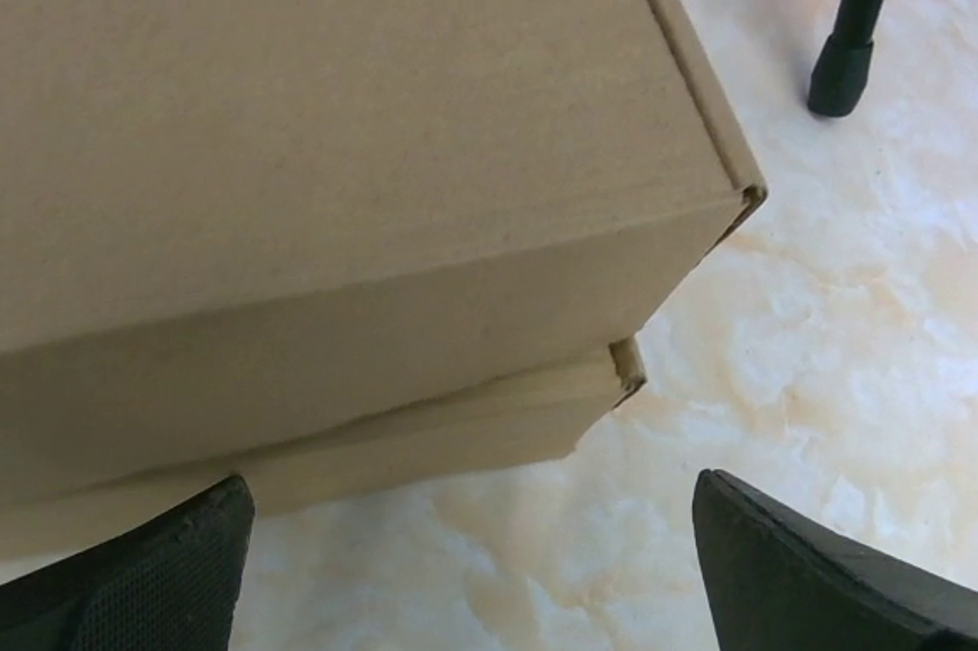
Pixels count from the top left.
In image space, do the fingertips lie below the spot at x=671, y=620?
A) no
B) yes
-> A
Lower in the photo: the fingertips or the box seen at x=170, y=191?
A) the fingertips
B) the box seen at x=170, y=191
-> A
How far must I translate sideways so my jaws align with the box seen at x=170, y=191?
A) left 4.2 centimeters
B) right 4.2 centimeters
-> A
